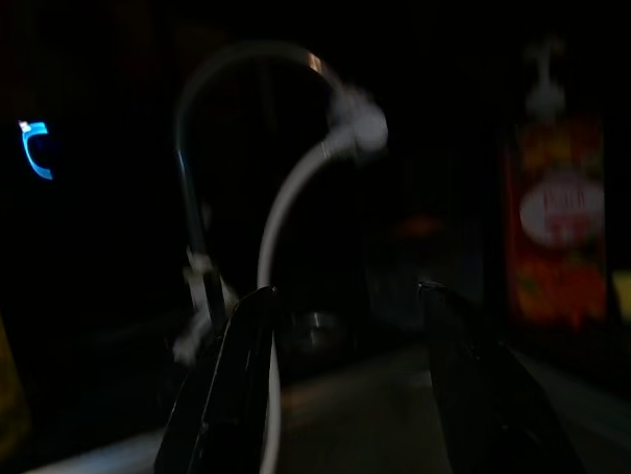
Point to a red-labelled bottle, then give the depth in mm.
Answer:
[553, 226], 408 mm

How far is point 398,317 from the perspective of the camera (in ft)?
1.544

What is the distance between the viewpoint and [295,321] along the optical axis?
0.481 m

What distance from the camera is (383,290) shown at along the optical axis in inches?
18.70

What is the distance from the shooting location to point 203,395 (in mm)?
71

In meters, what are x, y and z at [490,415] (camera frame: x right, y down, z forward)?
(0.029, 0.029, 0.068)

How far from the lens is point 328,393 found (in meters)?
0.396

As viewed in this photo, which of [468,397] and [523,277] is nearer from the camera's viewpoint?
[468,397]

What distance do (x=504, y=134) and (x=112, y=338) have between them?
46.0cm

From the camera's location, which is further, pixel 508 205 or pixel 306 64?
pixel 508 205

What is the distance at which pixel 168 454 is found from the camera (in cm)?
6.1

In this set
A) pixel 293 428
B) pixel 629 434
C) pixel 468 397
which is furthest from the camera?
pixel 293 428

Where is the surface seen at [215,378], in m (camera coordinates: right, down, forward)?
(-0.017, 0.024, 0.072)

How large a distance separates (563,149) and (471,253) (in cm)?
14.1

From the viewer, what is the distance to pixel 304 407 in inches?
15.15

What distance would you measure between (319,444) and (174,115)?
0.321 meters

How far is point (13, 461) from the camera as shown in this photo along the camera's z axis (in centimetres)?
33.1

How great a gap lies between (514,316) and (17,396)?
0.470 metres
